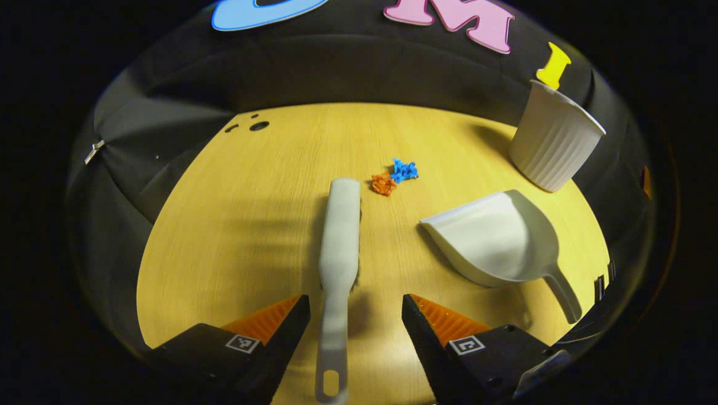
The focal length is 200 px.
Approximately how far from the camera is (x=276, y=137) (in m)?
0.38

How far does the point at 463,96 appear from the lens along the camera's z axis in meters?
0.45

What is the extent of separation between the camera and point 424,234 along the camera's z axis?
0.788ft

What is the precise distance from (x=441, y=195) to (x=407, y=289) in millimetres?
171

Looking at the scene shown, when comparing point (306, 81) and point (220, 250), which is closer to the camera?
point (220, 250)

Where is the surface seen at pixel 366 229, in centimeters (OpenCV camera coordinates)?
(1.0, 3.9, 24.2)

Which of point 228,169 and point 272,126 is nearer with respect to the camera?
point 228,169

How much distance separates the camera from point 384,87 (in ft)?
1.46

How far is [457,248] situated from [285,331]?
22.0 centimetres

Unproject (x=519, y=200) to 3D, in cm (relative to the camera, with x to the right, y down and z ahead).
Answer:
(29.0, -0.7, 26.7)

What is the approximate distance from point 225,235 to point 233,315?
124 mm

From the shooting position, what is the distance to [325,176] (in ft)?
0.99

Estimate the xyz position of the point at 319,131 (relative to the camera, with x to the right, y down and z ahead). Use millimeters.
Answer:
(-84, -175, 394)

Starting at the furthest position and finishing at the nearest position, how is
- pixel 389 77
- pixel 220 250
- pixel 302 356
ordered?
pixel 389 77 → pixel 220 250 → pixel 302 356

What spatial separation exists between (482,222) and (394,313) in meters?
0.19

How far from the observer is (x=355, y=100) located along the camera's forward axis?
1.602 feet

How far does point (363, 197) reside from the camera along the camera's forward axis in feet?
0.91

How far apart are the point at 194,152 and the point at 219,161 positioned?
27.8cm

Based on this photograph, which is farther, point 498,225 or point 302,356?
point 498,225

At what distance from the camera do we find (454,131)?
0.44m

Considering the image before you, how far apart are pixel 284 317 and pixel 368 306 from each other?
0.11m

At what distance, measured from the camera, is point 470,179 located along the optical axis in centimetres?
31.7

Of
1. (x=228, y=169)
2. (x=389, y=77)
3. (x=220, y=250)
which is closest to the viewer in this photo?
(x=220, y=250)
